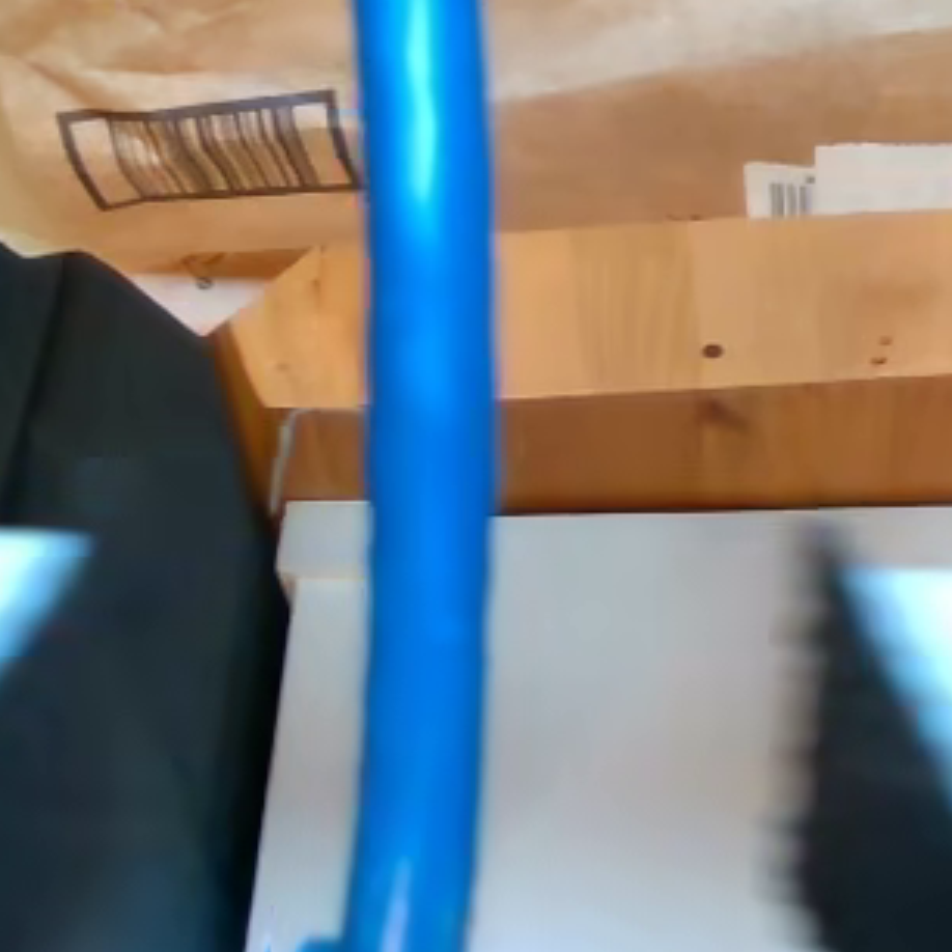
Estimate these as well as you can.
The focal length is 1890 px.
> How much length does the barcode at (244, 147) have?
7.0 cm.
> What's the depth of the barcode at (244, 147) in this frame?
47.2 cm.
